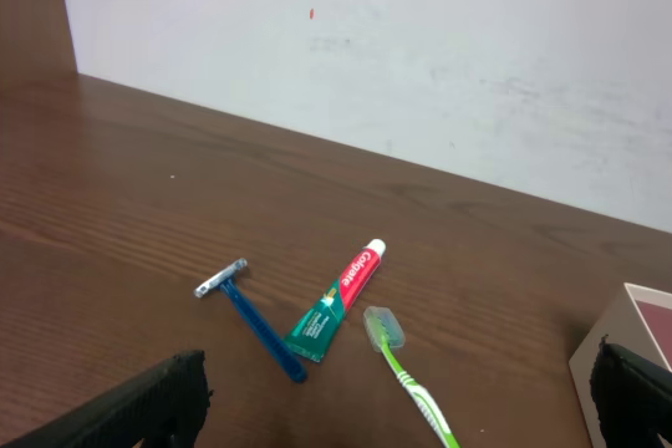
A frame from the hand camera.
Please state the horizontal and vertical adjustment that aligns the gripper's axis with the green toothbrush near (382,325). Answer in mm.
7 millimetres to the left, 139 millimetres down
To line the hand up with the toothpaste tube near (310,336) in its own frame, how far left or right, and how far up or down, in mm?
59 millimetres to the left, 130 millimetres down
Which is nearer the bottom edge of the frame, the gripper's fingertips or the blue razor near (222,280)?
the gripper's fingertips
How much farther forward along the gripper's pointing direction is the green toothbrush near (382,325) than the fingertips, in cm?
about 18.0 centimetres
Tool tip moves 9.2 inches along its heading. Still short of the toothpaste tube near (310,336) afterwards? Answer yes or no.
no
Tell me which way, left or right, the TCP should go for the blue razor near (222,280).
left
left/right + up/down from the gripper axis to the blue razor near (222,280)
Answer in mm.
136 millimetres to the left, 110 millimetres down
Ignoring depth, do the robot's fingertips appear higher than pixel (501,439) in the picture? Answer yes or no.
yes
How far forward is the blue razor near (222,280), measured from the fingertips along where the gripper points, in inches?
about 7.8 inches
